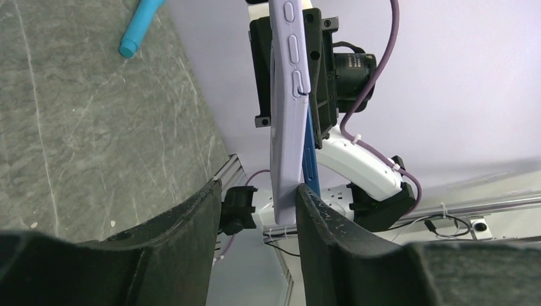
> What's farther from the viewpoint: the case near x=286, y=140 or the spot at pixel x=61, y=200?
The spot at pixel x=61, y=200 is more distant.
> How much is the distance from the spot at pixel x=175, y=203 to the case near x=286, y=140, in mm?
My estimate is 493mm.
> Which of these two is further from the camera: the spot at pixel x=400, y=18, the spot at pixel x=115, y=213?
The spot at pixel x=400, y=18 is the farther one.
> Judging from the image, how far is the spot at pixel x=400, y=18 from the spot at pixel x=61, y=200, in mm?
Just about 759mm.
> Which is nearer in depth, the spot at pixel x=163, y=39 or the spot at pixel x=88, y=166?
It's the spot at pixel x=88, y=166.
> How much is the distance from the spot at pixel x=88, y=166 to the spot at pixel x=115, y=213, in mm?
Somewhere around 84mm.
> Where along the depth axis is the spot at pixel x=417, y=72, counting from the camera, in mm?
Close to 694mm.
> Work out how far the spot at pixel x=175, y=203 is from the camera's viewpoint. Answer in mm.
Somewhere near 568mm.
